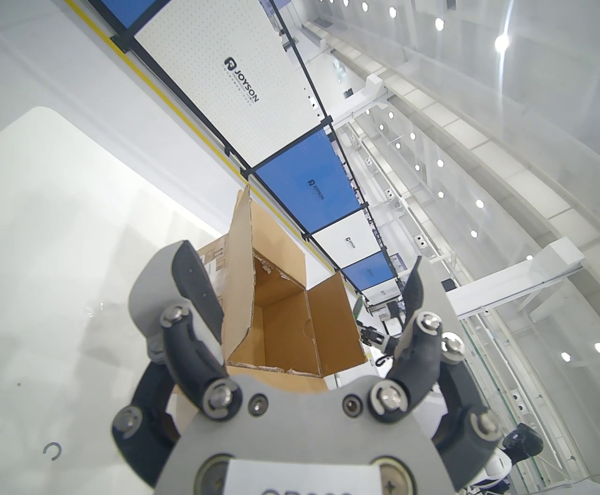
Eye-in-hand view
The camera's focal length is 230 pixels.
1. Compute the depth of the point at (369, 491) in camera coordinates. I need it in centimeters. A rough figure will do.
~4 cm
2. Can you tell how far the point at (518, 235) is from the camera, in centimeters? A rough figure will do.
~446 cm
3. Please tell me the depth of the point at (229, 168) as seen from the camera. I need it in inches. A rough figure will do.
~96 in
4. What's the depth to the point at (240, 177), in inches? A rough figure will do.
~103 in
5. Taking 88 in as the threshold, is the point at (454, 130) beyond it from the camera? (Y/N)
Y
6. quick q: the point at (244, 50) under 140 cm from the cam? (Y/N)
N
